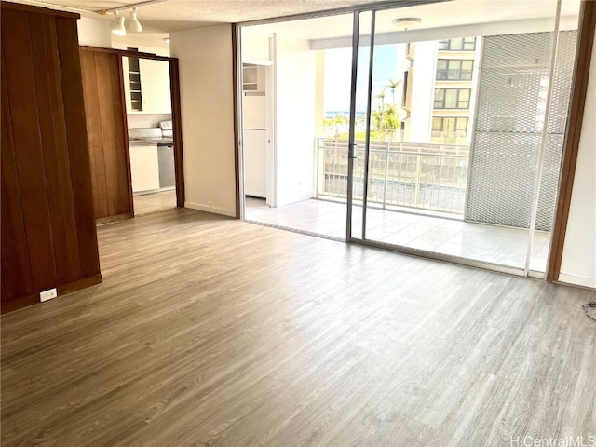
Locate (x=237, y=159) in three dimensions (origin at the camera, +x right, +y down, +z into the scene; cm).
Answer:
(-81, -85, 584)

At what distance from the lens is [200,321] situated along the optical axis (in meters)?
3.07

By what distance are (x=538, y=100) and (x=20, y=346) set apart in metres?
4.77

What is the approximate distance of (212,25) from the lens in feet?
18.5

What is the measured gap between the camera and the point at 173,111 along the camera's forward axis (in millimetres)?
6387

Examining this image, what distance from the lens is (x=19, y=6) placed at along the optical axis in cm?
296

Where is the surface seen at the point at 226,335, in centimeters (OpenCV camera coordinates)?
(-47, 73, 288)

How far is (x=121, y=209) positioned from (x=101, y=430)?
4260 mm

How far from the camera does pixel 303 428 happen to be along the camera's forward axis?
2033 mm

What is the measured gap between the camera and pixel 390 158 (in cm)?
589

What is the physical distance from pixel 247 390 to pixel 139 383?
592 millimetres

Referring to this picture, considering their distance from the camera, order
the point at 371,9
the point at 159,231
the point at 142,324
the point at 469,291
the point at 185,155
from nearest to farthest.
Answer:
the point at 142,324, the point at 469,291, the point at 371,9, the point at 159,231, the point at 185,155

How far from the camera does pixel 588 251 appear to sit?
3652mm

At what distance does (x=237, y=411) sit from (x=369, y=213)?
3.92m

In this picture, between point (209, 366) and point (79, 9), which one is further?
point (79, 9)

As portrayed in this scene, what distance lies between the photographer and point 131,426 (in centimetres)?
204

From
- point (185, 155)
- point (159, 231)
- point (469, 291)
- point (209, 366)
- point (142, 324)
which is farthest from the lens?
point (185, 155)

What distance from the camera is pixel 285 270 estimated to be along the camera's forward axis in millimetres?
4074

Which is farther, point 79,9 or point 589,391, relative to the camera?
point 79,9

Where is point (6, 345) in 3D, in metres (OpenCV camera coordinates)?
(-1.82, 0.76, 2.74)

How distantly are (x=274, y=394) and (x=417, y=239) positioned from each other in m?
3.07

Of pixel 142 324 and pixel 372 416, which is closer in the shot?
pixel 372 416

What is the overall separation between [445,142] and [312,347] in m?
3.55
